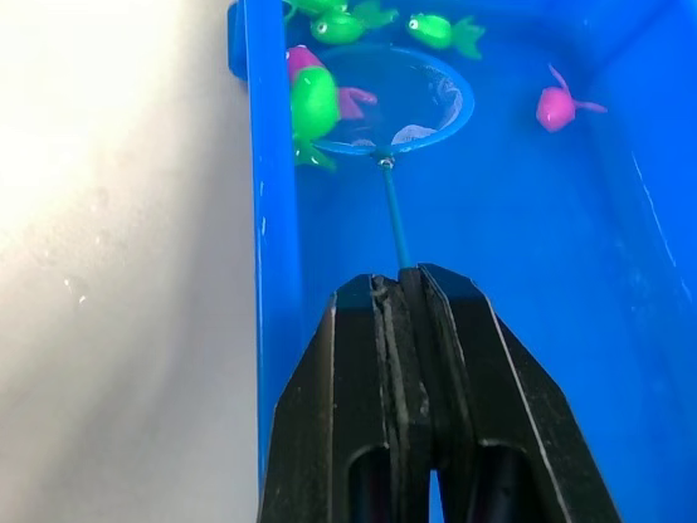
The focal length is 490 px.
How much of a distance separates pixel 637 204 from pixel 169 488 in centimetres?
23.0

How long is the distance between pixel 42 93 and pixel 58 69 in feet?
0.04

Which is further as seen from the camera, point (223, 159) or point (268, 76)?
point (223, 159)

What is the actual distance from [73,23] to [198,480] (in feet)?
0.65

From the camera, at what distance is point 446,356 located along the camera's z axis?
0.218 feet

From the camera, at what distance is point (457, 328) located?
0.219ft

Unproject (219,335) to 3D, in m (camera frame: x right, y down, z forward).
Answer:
(-0.046, 0.026, 0.181)

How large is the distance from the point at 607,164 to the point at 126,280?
0.22 m

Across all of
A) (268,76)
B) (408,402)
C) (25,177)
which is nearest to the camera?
(408,402)

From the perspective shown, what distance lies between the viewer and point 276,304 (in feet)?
0.36

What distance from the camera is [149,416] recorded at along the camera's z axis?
0.17 metres

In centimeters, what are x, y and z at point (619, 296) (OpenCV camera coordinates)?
(11.9, 1.5, 21.1)

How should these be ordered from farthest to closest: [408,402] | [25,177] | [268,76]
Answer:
[25,177], [268,76], [408,402]

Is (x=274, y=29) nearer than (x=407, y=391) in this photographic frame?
No

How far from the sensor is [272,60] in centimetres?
14.0

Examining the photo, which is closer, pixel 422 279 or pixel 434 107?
pixel 422 279

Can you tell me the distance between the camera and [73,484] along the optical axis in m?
0.16

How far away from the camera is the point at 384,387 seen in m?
0.06

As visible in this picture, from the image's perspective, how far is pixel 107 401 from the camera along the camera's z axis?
16.7 centimetres

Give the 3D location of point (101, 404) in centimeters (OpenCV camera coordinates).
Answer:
(-8.1, 4.7, 16.6)

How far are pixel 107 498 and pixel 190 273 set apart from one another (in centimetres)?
7.7

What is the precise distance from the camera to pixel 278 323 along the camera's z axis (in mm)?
108

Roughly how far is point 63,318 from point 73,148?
0.07 metres
